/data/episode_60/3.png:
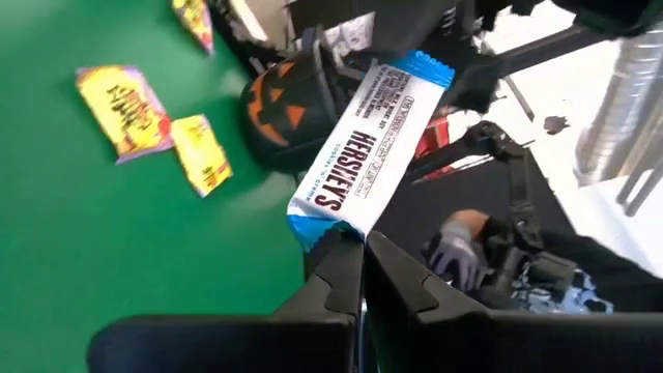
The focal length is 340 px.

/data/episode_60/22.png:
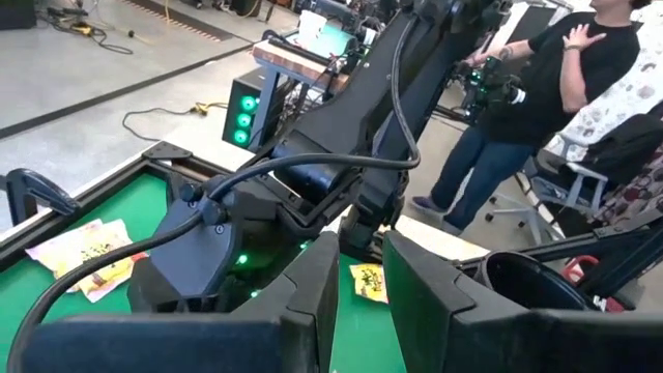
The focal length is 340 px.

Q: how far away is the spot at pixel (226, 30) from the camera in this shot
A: 4620 millimeters or so.
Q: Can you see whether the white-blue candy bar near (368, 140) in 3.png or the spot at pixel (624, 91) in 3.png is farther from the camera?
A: That would be the spot at pixel (624, 91) in 3.png.
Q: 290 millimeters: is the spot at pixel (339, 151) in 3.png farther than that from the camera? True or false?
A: false
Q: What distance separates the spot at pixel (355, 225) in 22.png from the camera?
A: 531 millimeters.
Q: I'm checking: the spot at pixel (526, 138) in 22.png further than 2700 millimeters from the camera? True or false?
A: false
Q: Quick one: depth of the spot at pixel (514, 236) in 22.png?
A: Looks like 2542 millimeters.
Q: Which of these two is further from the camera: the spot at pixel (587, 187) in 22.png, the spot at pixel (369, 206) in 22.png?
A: I'd go with the spot at pixel (587, 187) in 22.png.
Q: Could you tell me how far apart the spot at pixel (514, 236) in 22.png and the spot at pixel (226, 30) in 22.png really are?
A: 4366 millimeters
